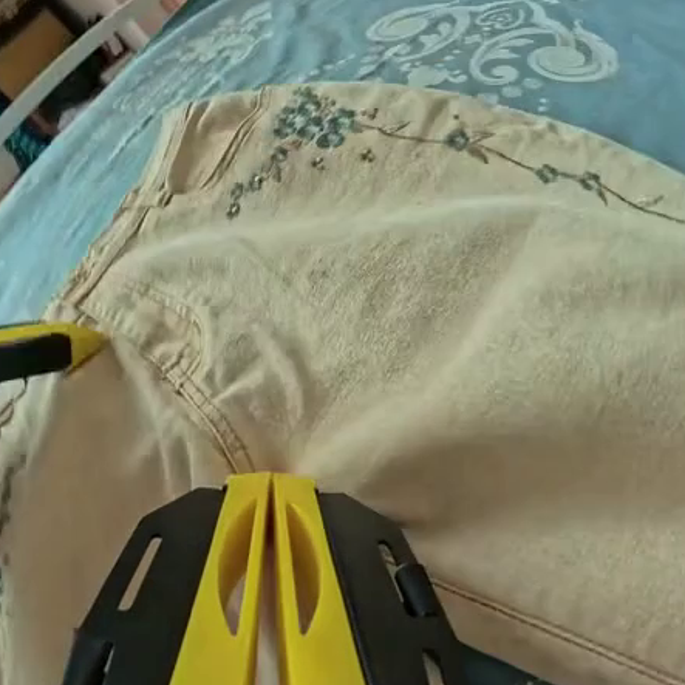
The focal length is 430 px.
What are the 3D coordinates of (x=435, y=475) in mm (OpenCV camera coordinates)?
(45, 60, 197)

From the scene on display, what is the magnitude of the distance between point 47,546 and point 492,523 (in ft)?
0.982

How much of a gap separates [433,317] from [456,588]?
0.462 ft

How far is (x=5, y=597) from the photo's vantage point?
234 mm

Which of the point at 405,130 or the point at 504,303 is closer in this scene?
the point at 504,303

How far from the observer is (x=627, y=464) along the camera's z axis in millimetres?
177

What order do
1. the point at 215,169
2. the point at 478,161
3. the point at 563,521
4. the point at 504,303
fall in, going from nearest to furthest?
the point at 563,521, the point at 504,303, the point at 478,161, the point at 215,169

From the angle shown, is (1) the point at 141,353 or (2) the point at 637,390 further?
(1) the point at 141,353

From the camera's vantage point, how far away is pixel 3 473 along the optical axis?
0.306 m

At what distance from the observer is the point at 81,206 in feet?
1.816

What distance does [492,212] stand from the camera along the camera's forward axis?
0.272 m

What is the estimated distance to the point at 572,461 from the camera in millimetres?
184

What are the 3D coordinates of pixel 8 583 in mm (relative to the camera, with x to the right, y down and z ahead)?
(-268, 174, 239)

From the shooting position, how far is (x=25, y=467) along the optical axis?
0.957ft

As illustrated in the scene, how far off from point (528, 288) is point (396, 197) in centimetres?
12.5

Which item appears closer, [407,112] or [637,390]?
[637,390]

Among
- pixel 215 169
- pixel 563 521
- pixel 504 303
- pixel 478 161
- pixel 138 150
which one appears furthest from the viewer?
pixel 138 150

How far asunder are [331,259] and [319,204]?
0.066 meters

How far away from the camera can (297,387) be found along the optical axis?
0.242 meters

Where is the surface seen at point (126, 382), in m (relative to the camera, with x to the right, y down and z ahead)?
(-0.165, 0.023, 0.308)

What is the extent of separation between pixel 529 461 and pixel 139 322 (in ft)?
1.000

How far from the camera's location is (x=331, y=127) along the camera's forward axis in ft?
1.197

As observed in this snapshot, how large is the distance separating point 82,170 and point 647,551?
2.658 ft
